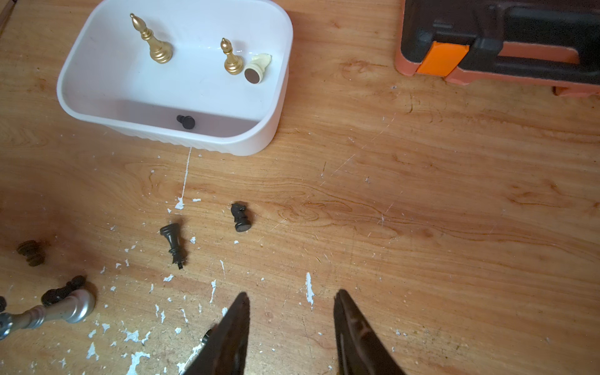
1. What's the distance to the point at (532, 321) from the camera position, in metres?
About 0.198 metres
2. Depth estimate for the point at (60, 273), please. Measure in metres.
About 0.244 metres
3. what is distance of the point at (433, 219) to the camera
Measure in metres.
About 0.227 metres
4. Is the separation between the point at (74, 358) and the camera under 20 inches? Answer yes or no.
Yes
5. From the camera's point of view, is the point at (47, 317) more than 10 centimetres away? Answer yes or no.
Yes
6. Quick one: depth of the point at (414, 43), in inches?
About 8.9 inches
